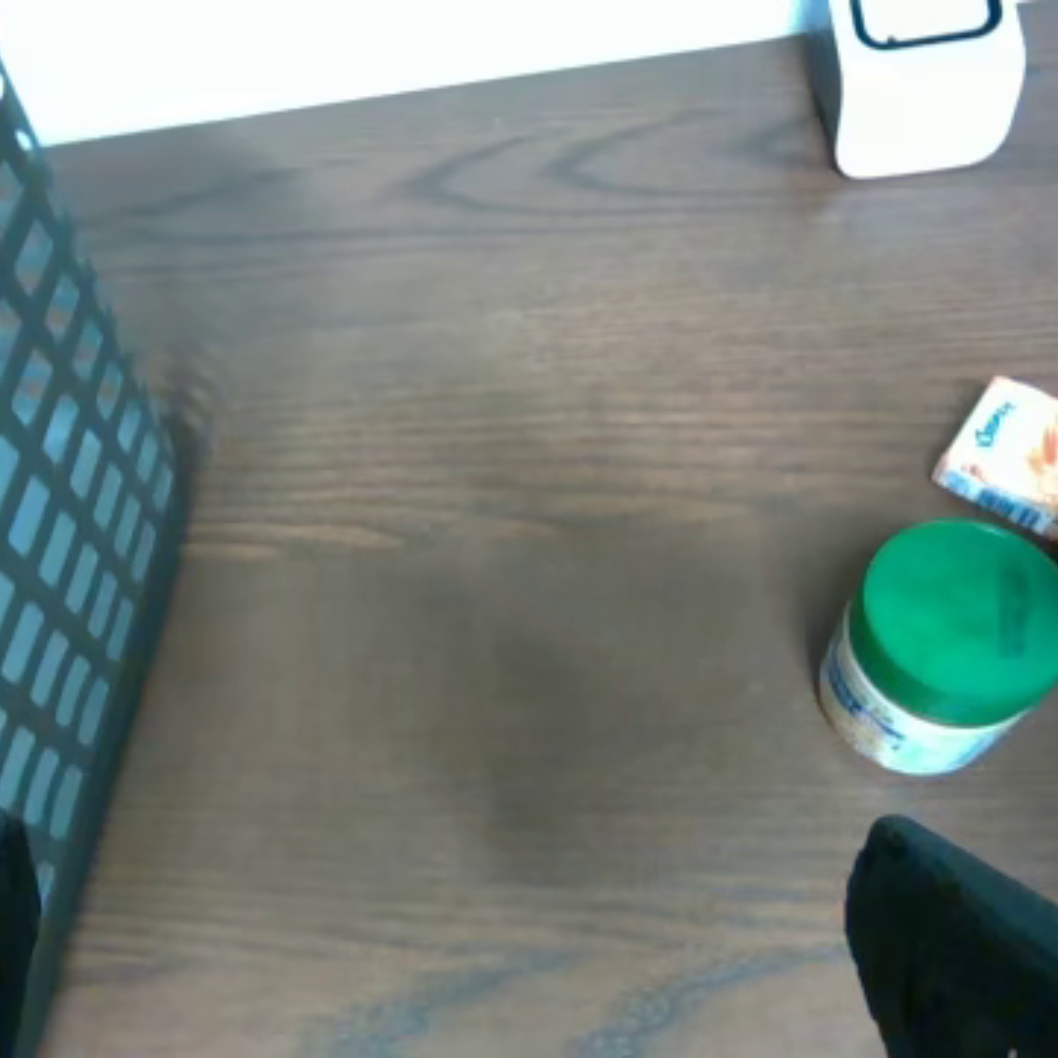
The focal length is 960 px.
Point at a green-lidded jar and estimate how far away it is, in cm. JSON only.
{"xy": [953, 645], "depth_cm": 30.5}
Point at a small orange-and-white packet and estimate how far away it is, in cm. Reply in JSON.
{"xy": [1047, 465], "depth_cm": 38.9}
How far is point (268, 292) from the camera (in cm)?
55.2
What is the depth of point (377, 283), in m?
0.541
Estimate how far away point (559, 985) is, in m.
0.348
